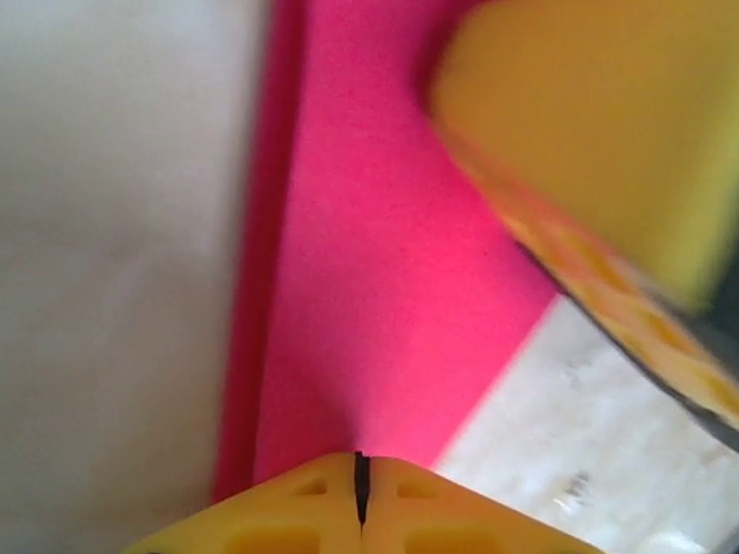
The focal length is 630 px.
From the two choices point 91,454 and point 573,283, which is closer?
point 91,454

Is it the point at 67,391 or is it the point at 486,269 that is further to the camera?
the point at 486,269

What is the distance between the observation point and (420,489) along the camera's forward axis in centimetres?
8.1

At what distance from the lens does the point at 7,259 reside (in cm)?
6.0

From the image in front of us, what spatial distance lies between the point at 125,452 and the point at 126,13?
0.162 feet

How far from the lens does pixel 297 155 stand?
0.076 m

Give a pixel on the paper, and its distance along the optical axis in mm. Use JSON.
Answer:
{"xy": [369, 240], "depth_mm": 86}

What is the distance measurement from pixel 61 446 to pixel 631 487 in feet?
0.554

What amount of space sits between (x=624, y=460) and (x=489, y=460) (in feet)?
0.223

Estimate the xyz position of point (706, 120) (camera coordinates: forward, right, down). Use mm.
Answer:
(58, 31, -14)

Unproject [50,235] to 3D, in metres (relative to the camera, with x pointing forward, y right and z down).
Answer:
(0.062, -0.032, -0.004)

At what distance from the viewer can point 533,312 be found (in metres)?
0.119

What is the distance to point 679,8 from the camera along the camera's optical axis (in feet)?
0.199

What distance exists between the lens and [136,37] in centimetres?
6.1

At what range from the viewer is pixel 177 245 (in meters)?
0.071

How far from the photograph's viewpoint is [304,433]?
0.092m
